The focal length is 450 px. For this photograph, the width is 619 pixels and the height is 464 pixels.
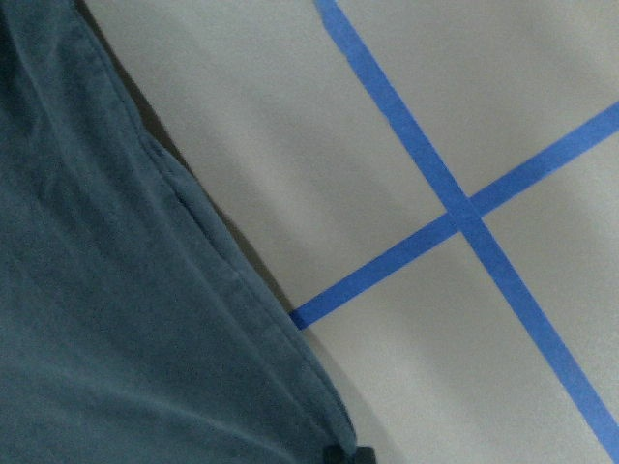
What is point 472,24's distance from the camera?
7.33 inches

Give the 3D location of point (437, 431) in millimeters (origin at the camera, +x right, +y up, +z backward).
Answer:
(58, -92, -205)

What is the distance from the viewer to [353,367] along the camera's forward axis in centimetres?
20.8

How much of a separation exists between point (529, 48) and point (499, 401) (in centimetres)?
15.2

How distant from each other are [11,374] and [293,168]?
0.532 ft

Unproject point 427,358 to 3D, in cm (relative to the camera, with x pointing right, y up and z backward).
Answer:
(5.3, -5.8, -20.2)

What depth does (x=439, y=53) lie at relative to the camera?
0.620 feet

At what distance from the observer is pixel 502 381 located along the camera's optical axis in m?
0.199

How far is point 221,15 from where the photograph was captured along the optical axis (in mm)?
201

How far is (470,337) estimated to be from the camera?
0.199 meters

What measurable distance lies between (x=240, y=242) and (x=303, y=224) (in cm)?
3.1

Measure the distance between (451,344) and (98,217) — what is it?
0.169 metres

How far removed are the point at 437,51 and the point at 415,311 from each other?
0.113m

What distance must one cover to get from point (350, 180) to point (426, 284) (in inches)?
2.26

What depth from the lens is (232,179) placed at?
0.681 feet

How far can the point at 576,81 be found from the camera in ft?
0.599

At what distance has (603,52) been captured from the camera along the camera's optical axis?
0.180 meters

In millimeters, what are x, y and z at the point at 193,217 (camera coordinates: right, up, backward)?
(-52, 6, -199)
